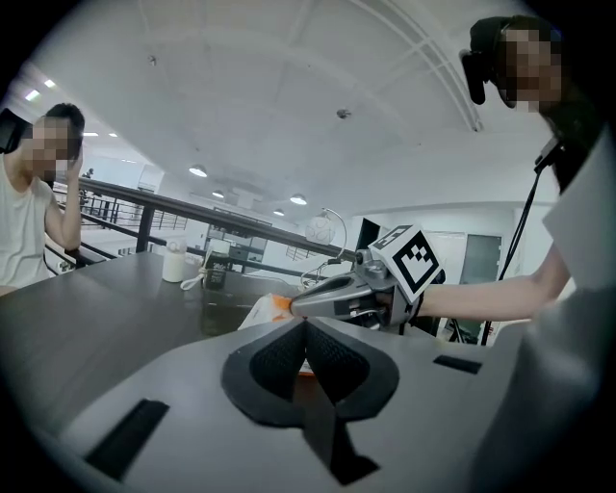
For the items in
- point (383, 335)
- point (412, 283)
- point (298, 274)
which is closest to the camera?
point (383, 335)

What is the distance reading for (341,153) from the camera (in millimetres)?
3135

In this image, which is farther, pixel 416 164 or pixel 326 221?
pixel 416 164

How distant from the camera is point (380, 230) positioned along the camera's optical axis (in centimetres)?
442.4

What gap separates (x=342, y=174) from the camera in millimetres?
3884

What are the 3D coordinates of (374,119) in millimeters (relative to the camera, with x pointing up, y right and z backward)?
(2406, 1302, -2058)

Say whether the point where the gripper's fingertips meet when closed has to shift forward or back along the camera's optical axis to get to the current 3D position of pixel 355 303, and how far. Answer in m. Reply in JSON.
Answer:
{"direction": "forward", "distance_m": 0.048}

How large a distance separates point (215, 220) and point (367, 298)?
2.457 feet

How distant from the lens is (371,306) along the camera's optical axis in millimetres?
159

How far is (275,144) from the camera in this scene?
3.201m

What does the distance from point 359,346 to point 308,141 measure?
386.1cm

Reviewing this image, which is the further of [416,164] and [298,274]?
[416,164]

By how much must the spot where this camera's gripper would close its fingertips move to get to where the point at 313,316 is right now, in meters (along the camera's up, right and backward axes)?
(-0.029, 0.001, -0.054)

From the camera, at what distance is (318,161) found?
3.553 m

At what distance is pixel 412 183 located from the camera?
2361mm

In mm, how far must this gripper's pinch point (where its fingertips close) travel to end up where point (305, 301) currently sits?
60

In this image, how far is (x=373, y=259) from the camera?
188 millimetres

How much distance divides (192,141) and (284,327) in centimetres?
528.4

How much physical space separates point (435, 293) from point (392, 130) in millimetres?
3429

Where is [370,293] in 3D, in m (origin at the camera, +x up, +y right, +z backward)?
(-0.050, 0.071, -0.149)

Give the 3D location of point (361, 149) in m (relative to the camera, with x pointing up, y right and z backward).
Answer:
(2.263, 1.287, -2.868)

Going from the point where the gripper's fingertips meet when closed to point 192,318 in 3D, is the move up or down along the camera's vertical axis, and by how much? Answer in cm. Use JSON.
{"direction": "down", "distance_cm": 9.6}

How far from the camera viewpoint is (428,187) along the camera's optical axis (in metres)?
2.066

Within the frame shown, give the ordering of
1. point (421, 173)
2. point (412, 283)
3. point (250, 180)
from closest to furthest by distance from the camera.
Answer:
point (412, 283) < point (421, 173) < point (250, 180)

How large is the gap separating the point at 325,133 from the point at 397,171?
175.7 cm

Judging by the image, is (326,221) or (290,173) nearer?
(326,221)

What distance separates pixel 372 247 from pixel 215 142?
191.51 inches
